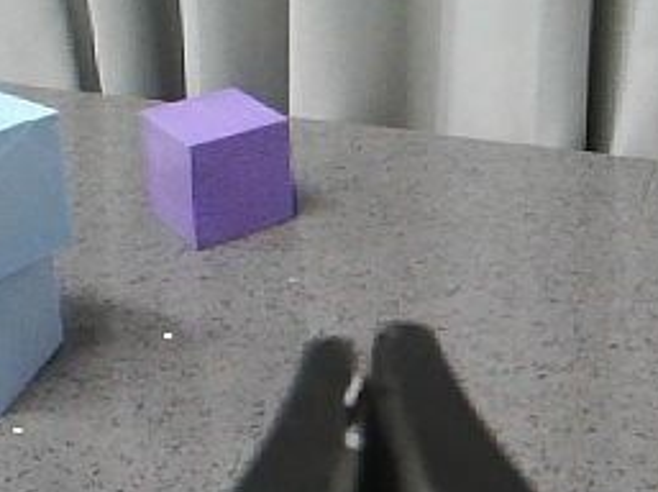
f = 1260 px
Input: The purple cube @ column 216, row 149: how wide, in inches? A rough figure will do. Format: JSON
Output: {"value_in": 3}
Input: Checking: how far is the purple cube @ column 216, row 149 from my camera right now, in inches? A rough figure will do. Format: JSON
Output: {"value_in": 25}
